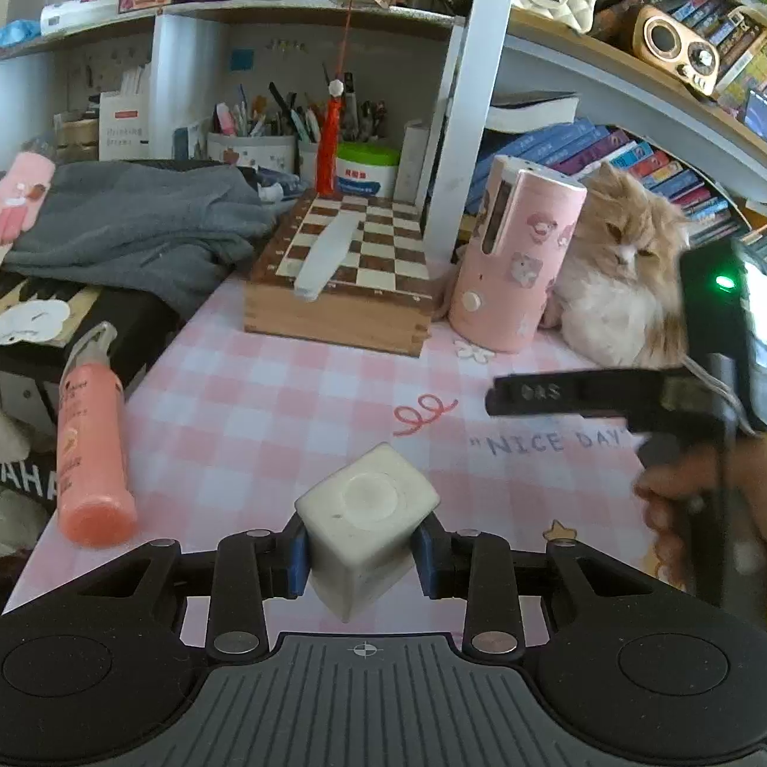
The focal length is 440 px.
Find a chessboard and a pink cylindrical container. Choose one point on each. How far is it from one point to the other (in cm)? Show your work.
Chessboard: pixel (376, 302), depth ≈ 32.3 cm
Pink cylindrical container: pixel (530, 209), depth ≈ 29.5 cm
Difference across the image ≈ 13.7 cm
Depth difference = 32.3 - 29.5 = 2.8 cm
Total distance = √(difference across the image² + depth difference²) = √(13.7² + 2.8²) = 14.0 cm
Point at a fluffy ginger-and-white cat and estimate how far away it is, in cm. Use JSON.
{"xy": [616, 294], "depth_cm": 37.8}
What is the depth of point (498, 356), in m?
0.379
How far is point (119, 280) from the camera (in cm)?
32.0
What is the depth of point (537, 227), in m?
0.302
